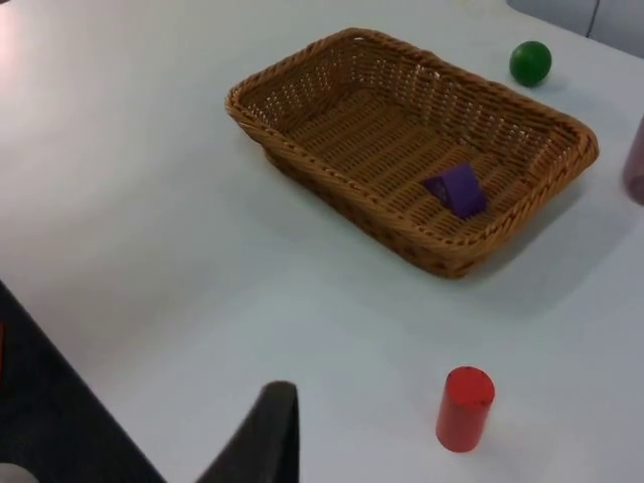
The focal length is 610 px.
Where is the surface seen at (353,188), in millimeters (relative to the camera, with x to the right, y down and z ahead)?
(26, -56, 486)

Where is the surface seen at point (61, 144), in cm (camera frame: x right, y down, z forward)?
(-26.6, -11.8, 63.6)

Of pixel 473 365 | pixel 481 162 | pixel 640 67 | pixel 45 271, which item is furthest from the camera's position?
pixel 640 67

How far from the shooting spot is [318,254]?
0.52 m

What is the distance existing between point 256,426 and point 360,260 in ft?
1.38

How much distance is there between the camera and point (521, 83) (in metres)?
0.68

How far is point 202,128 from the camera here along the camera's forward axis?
64.7cm

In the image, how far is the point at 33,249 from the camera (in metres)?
0.54

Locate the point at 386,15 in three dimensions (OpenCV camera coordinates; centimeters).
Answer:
(8.5, -31.6, 80.0)

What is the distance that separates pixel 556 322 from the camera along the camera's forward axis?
1.526 ft

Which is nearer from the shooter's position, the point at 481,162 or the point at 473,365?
the point at 473,365

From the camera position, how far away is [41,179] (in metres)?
0.60

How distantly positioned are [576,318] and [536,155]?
6.36 inches

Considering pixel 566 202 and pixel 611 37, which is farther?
pixel 611 37

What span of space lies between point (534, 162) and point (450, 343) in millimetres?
204

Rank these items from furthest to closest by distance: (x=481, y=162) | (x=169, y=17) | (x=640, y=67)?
(x=169, y=17) → (x=640, y=67) → (x=481, y=162)

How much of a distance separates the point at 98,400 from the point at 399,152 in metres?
0.35

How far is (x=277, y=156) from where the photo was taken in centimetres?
57.2

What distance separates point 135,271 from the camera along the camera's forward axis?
51.5 cm

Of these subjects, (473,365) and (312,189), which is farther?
(312,189)

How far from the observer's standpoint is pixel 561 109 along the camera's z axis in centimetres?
64.9

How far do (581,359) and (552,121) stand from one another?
0.695 ft

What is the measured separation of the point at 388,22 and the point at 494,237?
0.45 m
